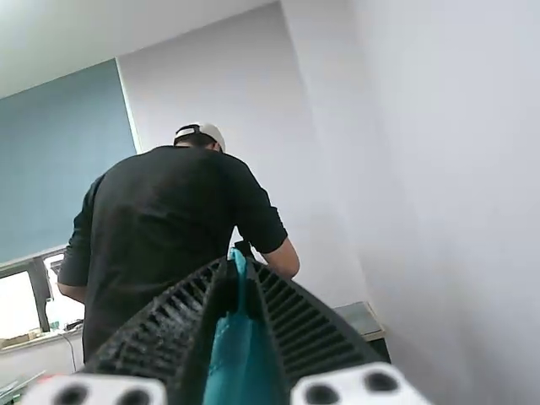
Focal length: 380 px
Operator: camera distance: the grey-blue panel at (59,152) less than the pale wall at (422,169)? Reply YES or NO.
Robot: NO
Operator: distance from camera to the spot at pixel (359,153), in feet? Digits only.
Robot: 5
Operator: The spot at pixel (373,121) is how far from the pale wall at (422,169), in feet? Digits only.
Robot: 1
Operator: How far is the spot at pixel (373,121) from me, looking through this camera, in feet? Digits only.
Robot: 4
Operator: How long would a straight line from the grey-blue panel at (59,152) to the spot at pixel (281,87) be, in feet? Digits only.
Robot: 4
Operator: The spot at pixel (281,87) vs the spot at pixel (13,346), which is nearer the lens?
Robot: spot at pixel (281,87)
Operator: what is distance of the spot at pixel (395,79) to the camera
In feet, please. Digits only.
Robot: 4
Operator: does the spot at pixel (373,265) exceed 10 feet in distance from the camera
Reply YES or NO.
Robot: NO
